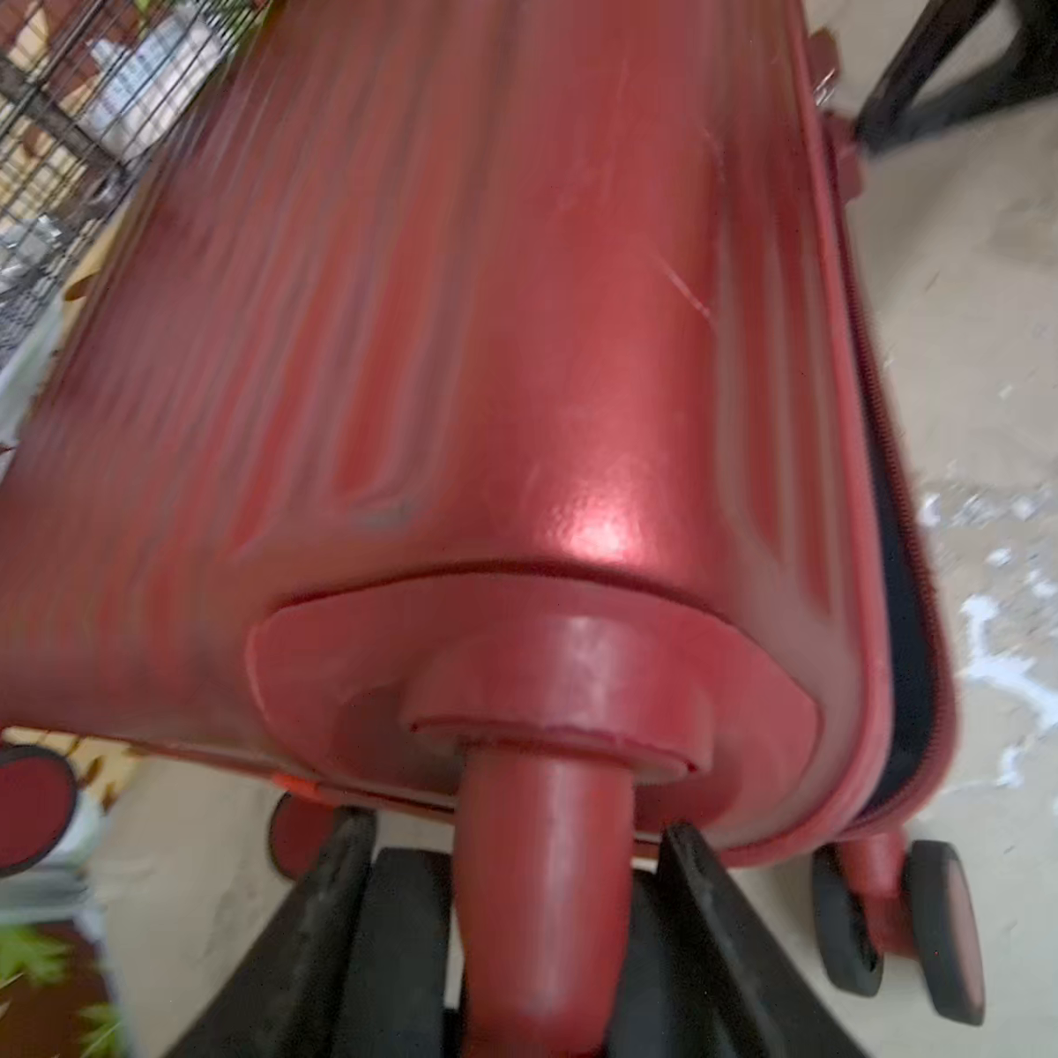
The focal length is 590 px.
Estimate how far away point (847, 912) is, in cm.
24.4
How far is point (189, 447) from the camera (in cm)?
11.1
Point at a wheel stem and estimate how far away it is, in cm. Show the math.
Pixel: (540, 923)
Opposite edges: (456, 901), (627, 908)
Span in pixels = √((627 − 456)² + (908 − 901)²) = 171 px
Real span ≈ 1.8 cm
Distance = focal length × real span ÷ span in pixels = 590 × 1.8 ÷ 171 = 6.2 cm
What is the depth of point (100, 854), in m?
0.535
